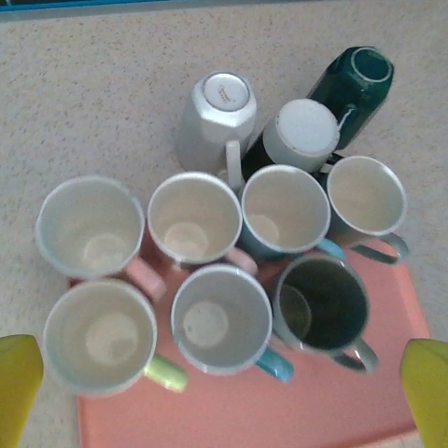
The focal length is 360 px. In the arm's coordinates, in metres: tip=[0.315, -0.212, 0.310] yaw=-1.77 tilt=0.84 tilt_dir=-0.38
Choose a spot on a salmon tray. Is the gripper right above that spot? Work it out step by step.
Salmon tray: pixel (243, 411)
Where the gripper would land: (168, 356)
Error right in the image ≈ 0.082 m
Error up in the image ≈ -0.051 m
Image right, in the arm's axes = (cos(yaw), sin(yaw)) = (cos(-1.77), sin(-1.77)) = (-0.198, -0.980)
Image up, in the arm's axes = (-sin(yaw), cos(yaw)) = (0.980, -0.198)
Move = error right × image right + error up × image up = 0.082 × (-0.198, -0.980) + (-0.051) × (0.980, -0.198) = (-0.066, -0.070) m
New position = tip + move = (0.315, -0.212) + (-0.066, -0.070) = (0.249, -0.282) m
Length of the move = √((-0.066)² + (-0.070)²) = 0.096 m
Lined up (within 0.02 m)? 0.096 ≥ 0.02, so no
